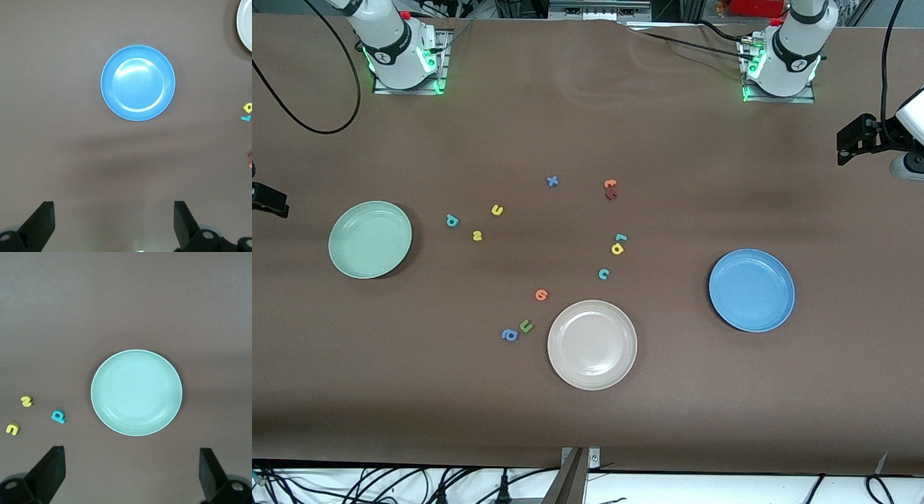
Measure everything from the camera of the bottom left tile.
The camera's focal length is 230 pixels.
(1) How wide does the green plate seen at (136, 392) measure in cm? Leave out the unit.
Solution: 19.9
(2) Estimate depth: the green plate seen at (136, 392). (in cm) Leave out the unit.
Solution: 51.8
